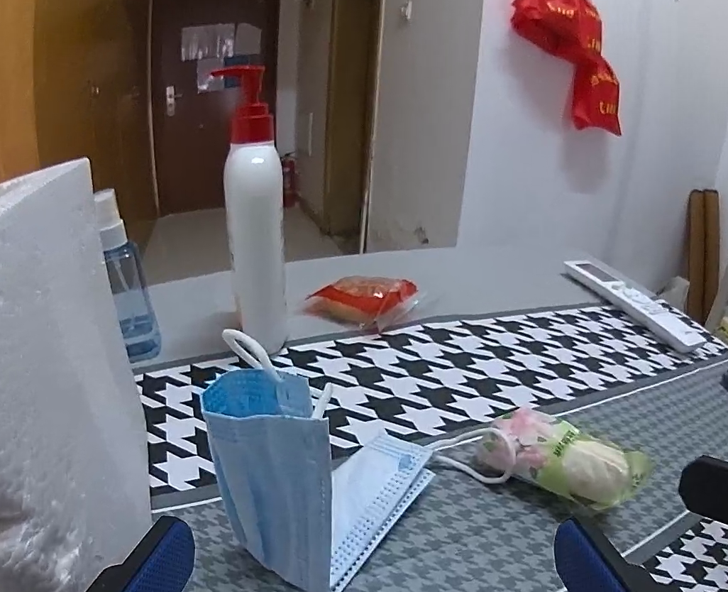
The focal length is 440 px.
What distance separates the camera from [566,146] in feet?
4.522

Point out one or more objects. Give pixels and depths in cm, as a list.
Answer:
- blue face mask (299, 487): 12.8 cm

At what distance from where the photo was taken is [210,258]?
2.539 m

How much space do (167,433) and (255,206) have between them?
5.78 inches

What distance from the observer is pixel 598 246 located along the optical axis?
1.637 metres

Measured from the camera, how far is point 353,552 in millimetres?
160

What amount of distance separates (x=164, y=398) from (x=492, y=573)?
22.2cm

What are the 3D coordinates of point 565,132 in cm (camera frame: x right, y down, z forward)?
(68.9, -61.0, 135.3)

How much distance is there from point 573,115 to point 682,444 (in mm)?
1383

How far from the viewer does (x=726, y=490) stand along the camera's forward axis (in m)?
0.086

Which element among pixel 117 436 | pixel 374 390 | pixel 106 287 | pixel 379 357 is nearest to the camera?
pixel 117 436

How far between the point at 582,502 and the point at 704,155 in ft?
7.571

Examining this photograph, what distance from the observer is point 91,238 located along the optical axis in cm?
16.7

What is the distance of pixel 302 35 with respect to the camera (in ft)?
9.948

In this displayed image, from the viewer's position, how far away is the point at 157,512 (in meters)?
0.180

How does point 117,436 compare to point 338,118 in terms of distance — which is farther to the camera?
point 338,118

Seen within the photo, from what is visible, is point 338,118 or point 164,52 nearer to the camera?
point 338,118

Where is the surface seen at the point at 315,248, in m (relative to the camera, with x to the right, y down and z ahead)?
(-0.294, -0.293, 2.663)
